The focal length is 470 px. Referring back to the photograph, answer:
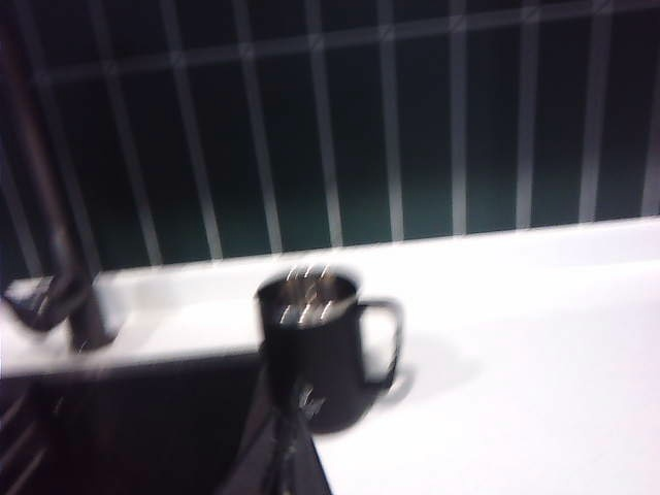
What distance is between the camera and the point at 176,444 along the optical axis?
405 mm

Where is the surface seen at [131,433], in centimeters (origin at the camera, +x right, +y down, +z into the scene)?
(-18.5, 16.9, 42.5)

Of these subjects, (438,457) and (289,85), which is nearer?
(438,457)

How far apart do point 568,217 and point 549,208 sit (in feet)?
0.091

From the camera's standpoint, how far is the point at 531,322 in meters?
0.496

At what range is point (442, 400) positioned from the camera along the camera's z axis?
0.397 meters

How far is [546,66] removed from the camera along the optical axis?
1.708ft

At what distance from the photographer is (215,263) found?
23.74 inches

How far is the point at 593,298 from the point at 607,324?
0.059 meters

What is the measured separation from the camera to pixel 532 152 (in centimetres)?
55.4

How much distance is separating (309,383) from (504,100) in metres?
0.390

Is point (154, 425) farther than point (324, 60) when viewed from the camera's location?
No

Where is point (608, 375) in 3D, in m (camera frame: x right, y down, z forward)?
(0.233, 0.111, 0.402)

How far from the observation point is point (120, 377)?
486 millimetres

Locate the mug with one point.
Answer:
(315, 344)

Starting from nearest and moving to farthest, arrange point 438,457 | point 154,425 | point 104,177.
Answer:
point 438,457 < point 154,425 < point 104,177

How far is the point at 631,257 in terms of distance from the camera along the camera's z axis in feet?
1.922

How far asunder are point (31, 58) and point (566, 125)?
607 millimetres
